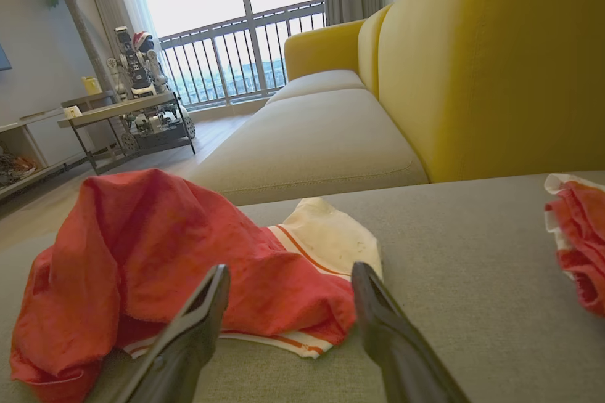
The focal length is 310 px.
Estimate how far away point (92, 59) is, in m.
2.601
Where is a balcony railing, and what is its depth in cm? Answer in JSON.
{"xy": [223, 60], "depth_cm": 305.8}
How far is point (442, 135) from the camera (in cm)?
49.4
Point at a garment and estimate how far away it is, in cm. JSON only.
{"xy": [152, 228], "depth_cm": 20.3}
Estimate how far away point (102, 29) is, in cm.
274.5
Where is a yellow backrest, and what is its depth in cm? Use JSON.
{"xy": [522, 82], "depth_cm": 39.4}
